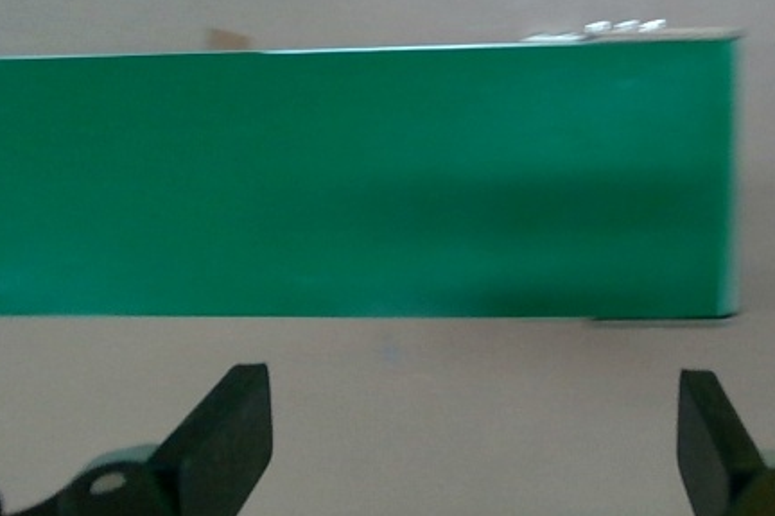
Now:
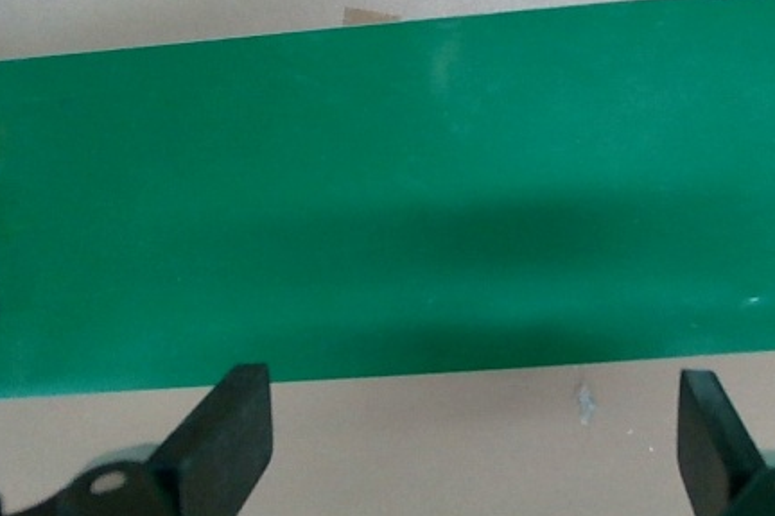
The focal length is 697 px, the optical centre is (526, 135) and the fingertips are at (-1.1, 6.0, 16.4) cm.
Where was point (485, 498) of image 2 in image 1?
[317, 419]
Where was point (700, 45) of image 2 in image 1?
[443, 84]
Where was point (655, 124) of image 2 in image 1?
[412, 142]
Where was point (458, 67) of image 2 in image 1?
[285, 88]
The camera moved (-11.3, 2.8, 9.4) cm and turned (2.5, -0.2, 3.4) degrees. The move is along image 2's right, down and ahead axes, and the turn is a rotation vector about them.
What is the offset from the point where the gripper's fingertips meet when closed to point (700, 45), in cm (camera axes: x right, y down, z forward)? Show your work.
Same point in image 1: (443, 84)
Lens distortion: small
With the camera's turn undone = (443, 84) rotated by (-2.5, 0.2, -3.4) degrees = (444, 119)
Parallax in x = 444 - 700 = -256 px
Pixels from centre = 444 - 526 = -82 px
Depth = (focal length × move right - pixels from centre × move ahead) / parallax = (697 × (-11.3) - (-82) × 9.4) / (-256) = (-7876.1 - (-770.8)) / (-256) = -7105.3 / (-256) = 27.8 cm
Right of the camera = (x - centre x) × depth / focal length = (700 - 526) × 27.8 / 697 = 6.9 cm
Down from the camera = (y - centre y) × depth / focal length = (45 - 135) × 27.8 / 697 = -3.6 cm
From the fingertips = (right, down, depth) - fingertips = (6.9, -3.6, 27.8) - (-1.1, 6.0, 16.4) = (8.0, -9.6, 11.4) cm
Between the fingers? no
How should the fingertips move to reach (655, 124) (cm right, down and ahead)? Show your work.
Same point in image 1: (412, 142)
Lens distortion: small
With the camera's turn undone = (412, 142) rotated by (-2.5, 0.2, -3.4) degrees = (416, 179)
Parallax in x = 416 - 655 = -239 px
Pixels from centre = 416 - 526 = -110 px
Depth = (focal length × move right - pixels from centre × move ahead) / parallax = (697 × (-11.3) - (-110) × 9.4) / (-239) = (-7876.1 - (-1034)) / (-239) = -6842.1 / (-239) = 28.6 cm
Right of the camera = (x - centre x) × depth / focal length = (655 - 526) × 28.6 / 697 = 5.3 cm
Down from the camera = (y - centre y) × depth / focal length = (124 - 135) × 28.6 / 697 = -0.5 cm
From the fingertips = (right, down, depth) - fingertips = (5.3, -0.5, 28.6) - (-1.1, 6.0, 16.4) = (6.4, -6.5, 12.2) cm
Between the fingers? no
